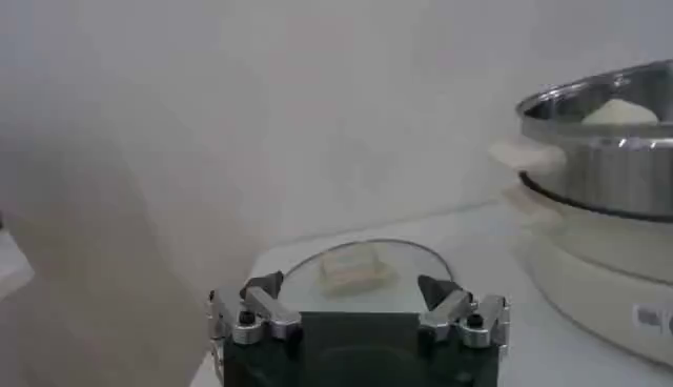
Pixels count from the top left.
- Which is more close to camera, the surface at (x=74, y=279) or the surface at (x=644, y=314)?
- The surface at (x=644, y=314)
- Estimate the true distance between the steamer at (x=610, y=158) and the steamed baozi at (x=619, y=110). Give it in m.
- 0.168 metres
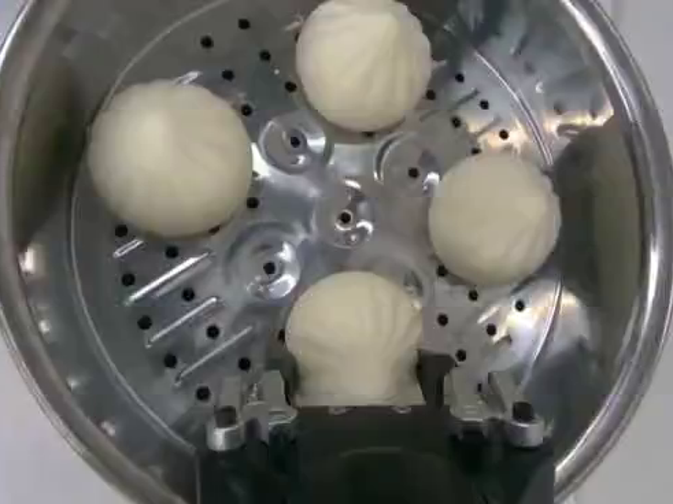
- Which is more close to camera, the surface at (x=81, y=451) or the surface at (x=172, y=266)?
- The surface at (x=81, y=451)
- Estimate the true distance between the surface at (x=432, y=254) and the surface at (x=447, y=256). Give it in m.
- 0.013 metres
